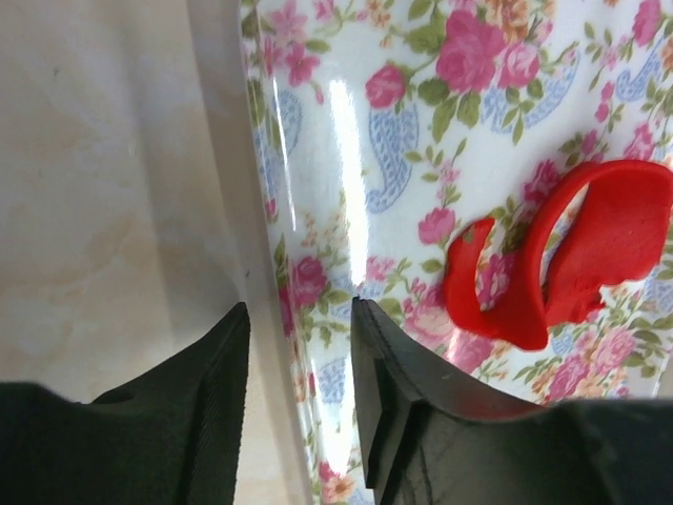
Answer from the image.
The distance from the camera to pixel <74, 93> is 0.105 metres.
The distance from the camera to pixel <657, 377> is 0.270 metres.
The distance from the camera to pixel <138, 61> is 0.108 metres.
The distance from the camera to pixel <450, 231> is 0.173 metres.
The distance from the camera to pixel <216, 480> is 0.083 metres.
The distance from the camera to pixel <606, 257> is 0.197 metres.
The estimated depth of pixel <164, 81> from the camera is 0.113 metres.
